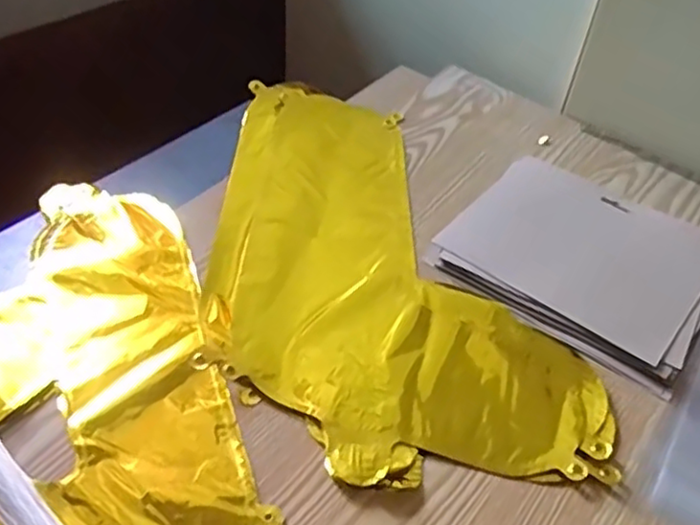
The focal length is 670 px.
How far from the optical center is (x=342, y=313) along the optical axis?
1.707 feet

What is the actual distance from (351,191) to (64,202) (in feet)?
0.872

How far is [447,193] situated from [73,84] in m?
0.629

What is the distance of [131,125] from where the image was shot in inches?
44.41

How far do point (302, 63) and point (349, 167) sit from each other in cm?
49.2

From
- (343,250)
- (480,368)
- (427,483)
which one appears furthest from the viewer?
(343,250)

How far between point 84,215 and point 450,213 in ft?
1.070

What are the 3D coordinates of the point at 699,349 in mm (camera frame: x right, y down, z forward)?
(262, 65, 518)

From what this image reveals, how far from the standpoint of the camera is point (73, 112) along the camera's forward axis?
3.284 feet

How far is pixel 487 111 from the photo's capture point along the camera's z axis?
0.749 m

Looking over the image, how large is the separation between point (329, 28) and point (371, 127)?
42.0 centimetres

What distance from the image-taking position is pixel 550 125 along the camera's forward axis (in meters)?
0.732

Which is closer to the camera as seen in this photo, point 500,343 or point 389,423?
point 389,423

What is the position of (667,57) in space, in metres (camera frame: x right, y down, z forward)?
(0.312, -0.201, 0.676)

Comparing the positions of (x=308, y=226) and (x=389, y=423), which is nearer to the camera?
(x=389, y=423)

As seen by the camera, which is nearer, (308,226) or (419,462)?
(419,462)

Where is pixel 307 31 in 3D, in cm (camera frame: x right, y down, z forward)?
(-6.6, -36.3, 105.8)

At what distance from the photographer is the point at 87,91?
1011 millimetres

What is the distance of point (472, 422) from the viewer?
460 mm

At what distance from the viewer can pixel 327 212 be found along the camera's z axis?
0.605 m

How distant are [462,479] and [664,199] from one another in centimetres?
37.9

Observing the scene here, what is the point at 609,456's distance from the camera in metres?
0.443

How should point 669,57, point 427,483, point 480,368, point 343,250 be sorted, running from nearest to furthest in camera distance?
point 427,483, point 480,368, point 343,250, point 669,57
